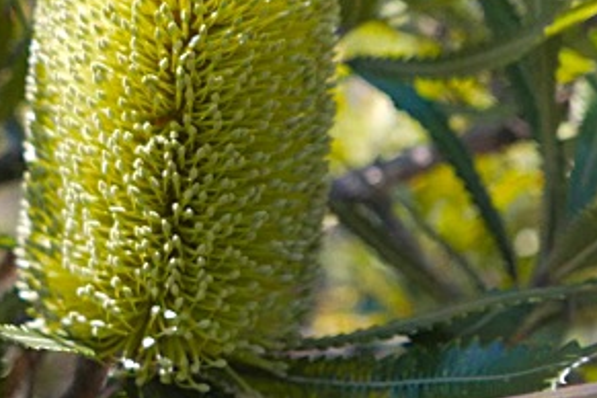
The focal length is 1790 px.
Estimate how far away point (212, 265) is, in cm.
42.0
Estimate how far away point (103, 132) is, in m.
0.416
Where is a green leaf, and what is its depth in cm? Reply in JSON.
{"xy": [413, 376], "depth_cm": 41.4}
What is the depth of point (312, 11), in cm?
41.8
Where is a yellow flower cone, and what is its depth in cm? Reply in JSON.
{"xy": [179, 91], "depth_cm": 40.8}
